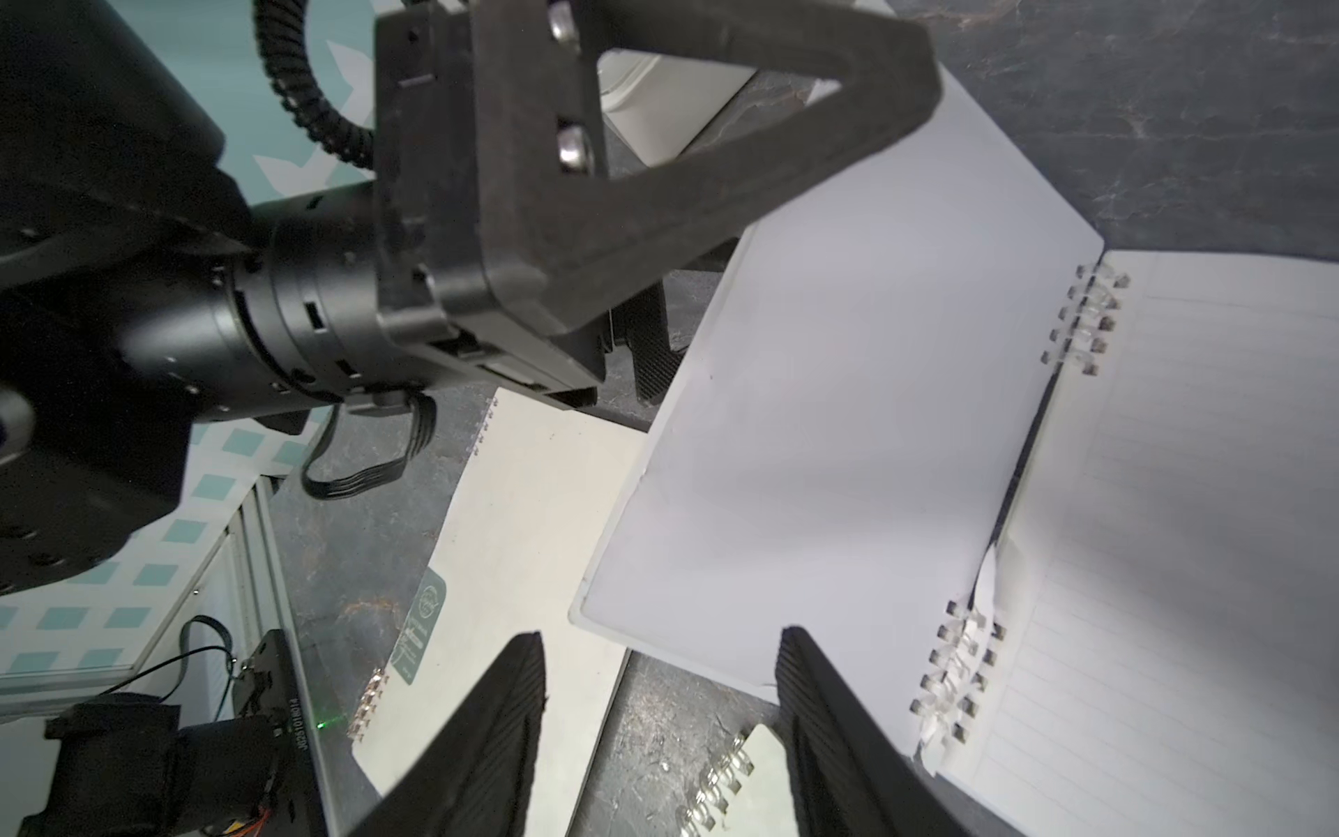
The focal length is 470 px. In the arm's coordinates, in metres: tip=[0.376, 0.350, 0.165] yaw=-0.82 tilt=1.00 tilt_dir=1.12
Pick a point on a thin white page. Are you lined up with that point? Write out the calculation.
Thin white page: pixel (816, 492)
Going straight down, the gripper lands at: (821, 658)
Offset right in the image: about 0.022 m
Offset up in the image: about 0.049 m
Image right, in the arm's axes = (cos(yaw), sin(yaw)) = (cos(-0.82), sin(-0.82)) = (0.682, -0.731)
Image up, in the arm's axes = (-sin(yaw), cos(yaw)) = (0.731, 0.682)
Move = offset right * image right + offset up * image up = 0.022 * (0.682, -0.731) + 0.049 * (0.731, 0.682) = (0.051, 0.017) m
Target = tip + move = (0.376, 0.350) + (0.051, 0.017) = (0.427, 0.367) m
Length of the move = sqrt(0.051^2 + 0.017^2) = 0.054 m
Lined up (within 0.02 m)? 0.054 >= 0.02, so no
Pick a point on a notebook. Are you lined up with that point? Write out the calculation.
Notebook: pixel (551, 460)
Going straight down, the gripper lands at: (821, 658)
Offset right in the image: about -0.167 m
Offset up in the image: about 0.112 m
Image right, in the arm's axes = (cos(yaw), sin(yaw)) = (cos(-0.82), sin(-0.82)) = (0.682, -0.731)
Image up, in the arm's axes = (-sin(yaw), cos(yaw)) = (0.731, 0.682)
Move = offset right * image right + offset up * image up = -0.167 * (0.682, -0.731) + 0.112 * (0.731, 0.682) = (-0.032, 0.198) m
Target = tip + move = (0.376, 0.350) + (-0.032, 0.198) = (0.344, 0.548) m
Length of the move = sqrt((-0.032)^2 + 0.198^2) = 0.201 m
Lined up (within 0.02 m)? 0.201 >= 0.02, so no
